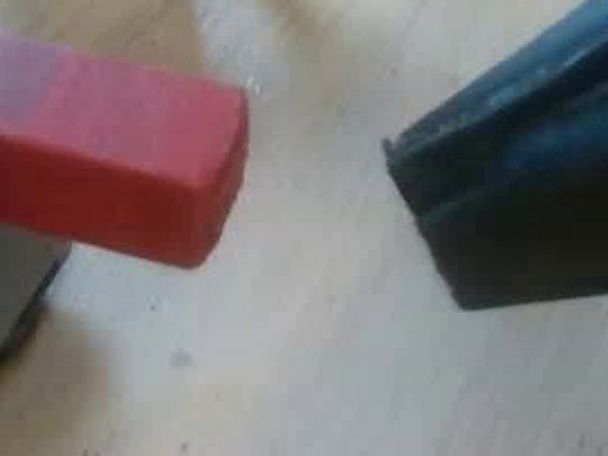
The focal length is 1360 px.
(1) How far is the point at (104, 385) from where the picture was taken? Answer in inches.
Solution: It's about 13.2 in away.
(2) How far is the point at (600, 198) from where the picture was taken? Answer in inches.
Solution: It's about 6.4 in away.
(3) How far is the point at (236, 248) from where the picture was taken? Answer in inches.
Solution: It's about 14.5 in away.
